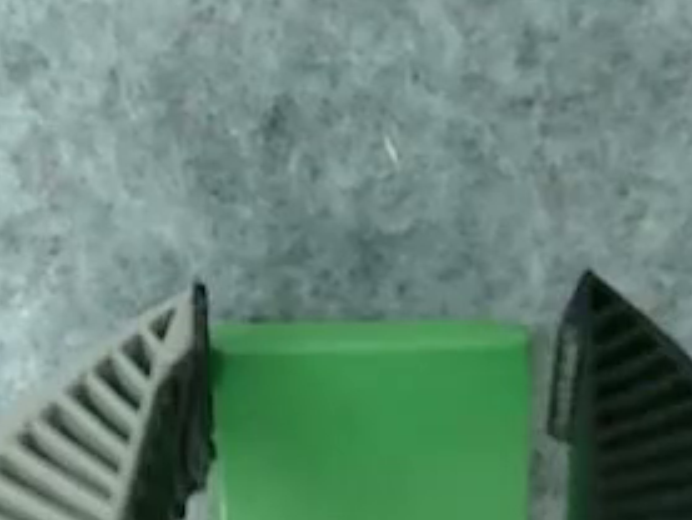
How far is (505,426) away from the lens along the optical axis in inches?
5.09

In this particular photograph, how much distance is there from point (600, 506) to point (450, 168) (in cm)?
5.1

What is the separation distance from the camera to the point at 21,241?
129 mm

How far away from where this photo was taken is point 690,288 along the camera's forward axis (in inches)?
5.62

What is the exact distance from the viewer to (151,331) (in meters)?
0.12

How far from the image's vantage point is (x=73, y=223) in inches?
5.10

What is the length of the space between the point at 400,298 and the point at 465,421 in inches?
0.67

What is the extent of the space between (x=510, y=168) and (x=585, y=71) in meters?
0.01

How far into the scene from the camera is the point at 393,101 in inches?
5.21

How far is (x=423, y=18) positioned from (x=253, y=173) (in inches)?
1.06

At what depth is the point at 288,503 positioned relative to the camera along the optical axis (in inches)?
5.03

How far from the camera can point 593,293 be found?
128 millimetres

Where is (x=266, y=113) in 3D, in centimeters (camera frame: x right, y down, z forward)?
(-0.9, -1.7, 13.0)

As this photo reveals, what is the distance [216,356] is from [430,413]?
25 millimetres

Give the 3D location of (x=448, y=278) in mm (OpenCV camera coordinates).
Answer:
(12, 2, 138)

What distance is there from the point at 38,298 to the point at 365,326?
38 millimetres

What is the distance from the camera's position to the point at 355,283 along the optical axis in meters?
0.14

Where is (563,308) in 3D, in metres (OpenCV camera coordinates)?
(0.026, 0.006, 0.140)
